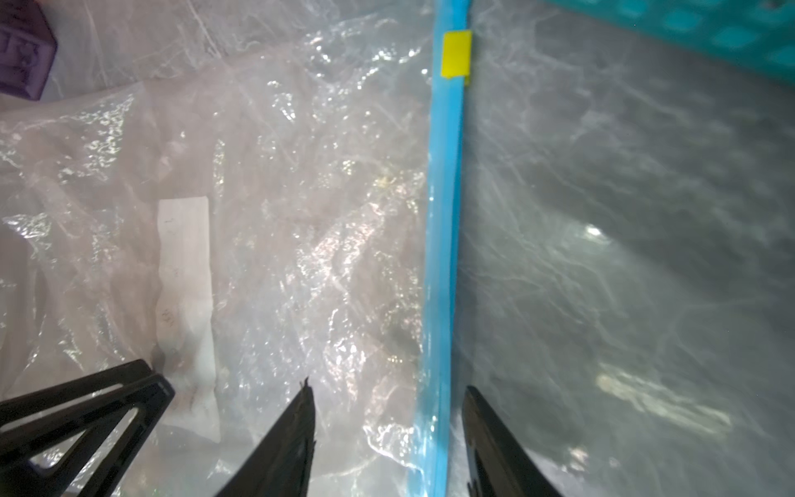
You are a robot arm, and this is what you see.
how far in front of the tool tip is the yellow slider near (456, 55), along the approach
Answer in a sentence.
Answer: In the pointing direction, the distance still to close between the jaws and the yellow slider near (456, 55) is 5.0 cm.
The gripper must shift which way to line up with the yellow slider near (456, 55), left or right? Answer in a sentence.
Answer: Measured against the claw, the yellow slider near (456, 55) lies right.
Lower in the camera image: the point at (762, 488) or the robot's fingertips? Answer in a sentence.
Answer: The point at (762, 488) is lower in the camera image.
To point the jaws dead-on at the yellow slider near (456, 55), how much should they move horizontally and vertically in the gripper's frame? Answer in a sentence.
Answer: In the gripper's frame, pointing the fingers straight at the yellow slider near (456, 55) calls for a shift of 2.2 cm to the right and 9.9 cm up.
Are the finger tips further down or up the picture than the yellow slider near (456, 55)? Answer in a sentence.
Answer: In the picture, the finger tips appear further down.
